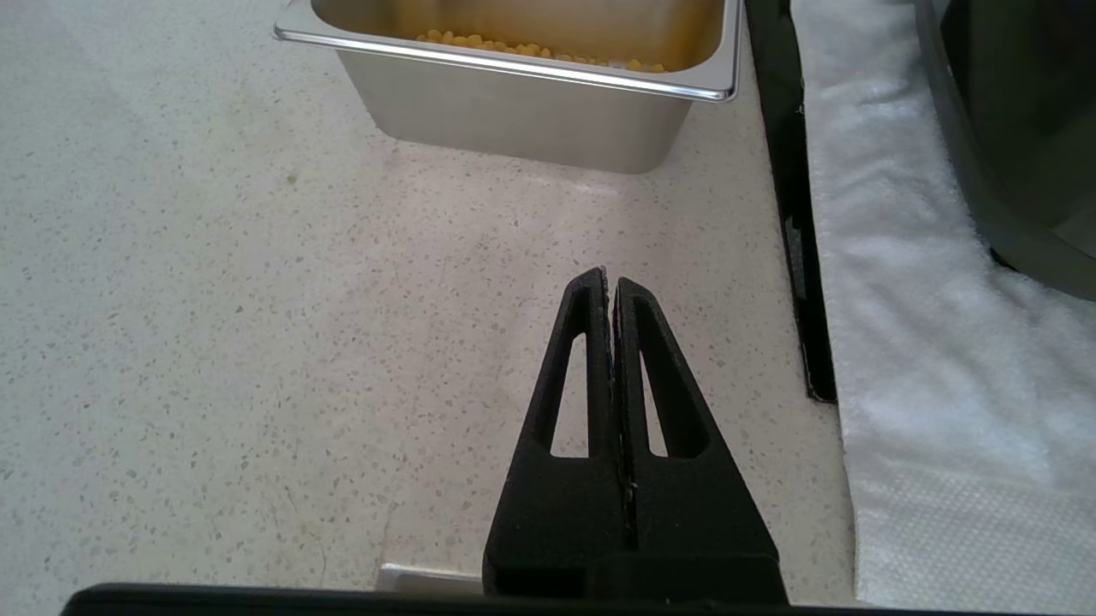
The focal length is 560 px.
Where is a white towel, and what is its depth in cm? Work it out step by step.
Position in the image: (924, 343)
Endpoints: (829, 320), (1062, 293)
Size in the image = √((1062 - 829)² + (320 - 293)²) = 235 px
Actual size ≈ 12.4 cm
Distance = focal length × actual size / size in the image = 560 × 12.4 / 235 = 29.5 cm
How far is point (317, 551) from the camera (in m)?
0.24
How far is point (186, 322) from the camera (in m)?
0.29
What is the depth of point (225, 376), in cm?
27.7
